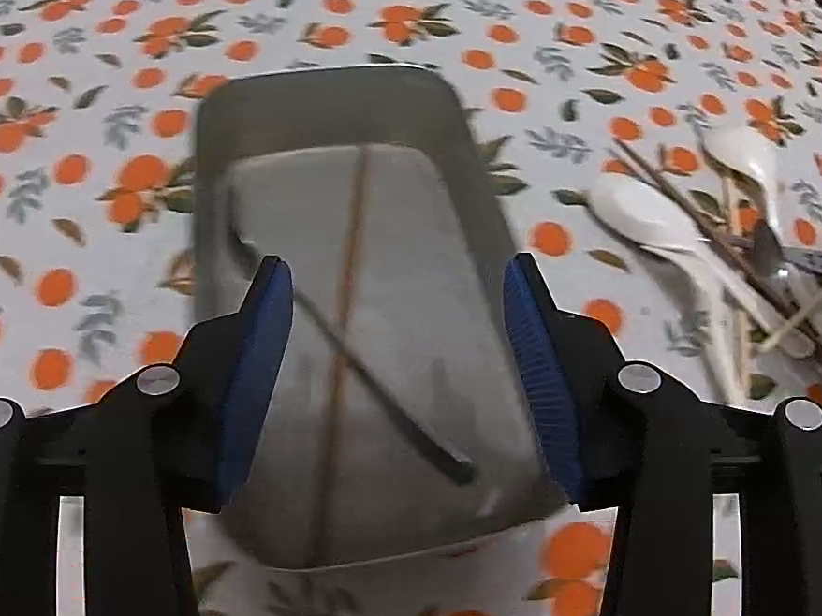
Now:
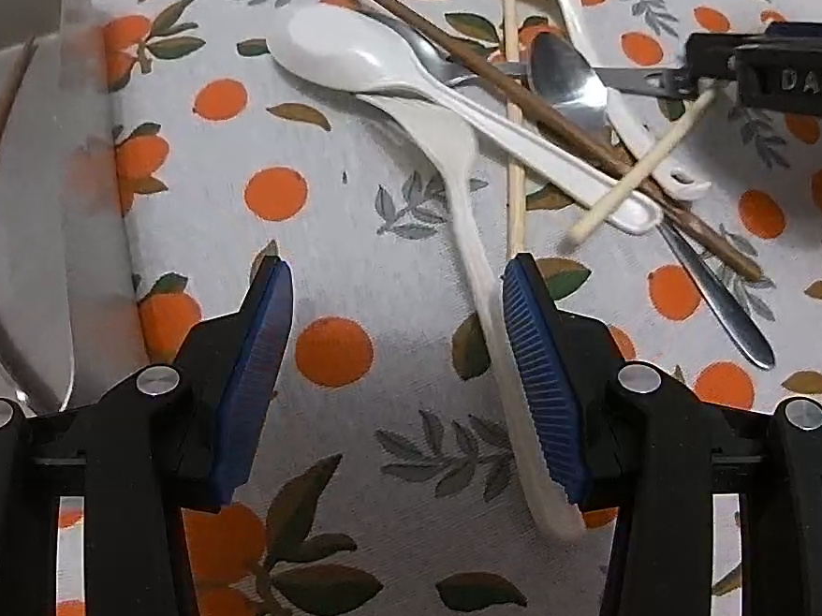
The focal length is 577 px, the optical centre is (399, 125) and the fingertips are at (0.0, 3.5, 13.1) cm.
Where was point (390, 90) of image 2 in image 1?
[679, 251]
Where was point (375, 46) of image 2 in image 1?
[669, 218]
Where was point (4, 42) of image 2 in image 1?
[337, 141]
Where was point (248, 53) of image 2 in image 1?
[564, 202]
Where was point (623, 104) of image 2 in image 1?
[797, 274]
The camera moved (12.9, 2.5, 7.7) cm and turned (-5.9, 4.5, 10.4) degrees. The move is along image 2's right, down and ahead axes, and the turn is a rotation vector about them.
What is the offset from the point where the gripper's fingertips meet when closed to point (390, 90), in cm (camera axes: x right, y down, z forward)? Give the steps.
In image 1: (679, 251)
Lens distortion: too large to triangulate
Depth ≈ 19.6 cm
Right of the camera = (x - centre x) * depth / focal length = (390 - 399) * 19.6 / 577 = -0.3 cm
Down from the camera = (y - centre y) * depth / focal length = (90 - 125) * 19.6 / 577 = -1.2 cm
Offset = (right, down, depth) - fingertips = (-0.3, -1.2, 19.6) - (0.0, 3.5, 13.1) = (-0.3, -4.7, 6.5) cm
Between the fingers? no
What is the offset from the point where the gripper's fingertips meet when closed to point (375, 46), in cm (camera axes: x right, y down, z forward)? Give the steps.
In image 1: (669, 218)
Lens distortion: too large to triangulate
Depth ≈ 19.9 cm
Right of the camera = (x - centre x) * depth / focal length = (375 - 399) * 19.9 / 577 = -0.8 cm
Down from the camera = (y - centre y) * depth / focal length = (46 - 125) * 19.9 / 577 = -2.7 cm
Offset = (right, down, depth) - fingertips = (-0.8, -2.7, 19.9) - (0.0, 3.5, 13.1) = (-0.8, -6.2, 6.8) cm
Between the fingers? no
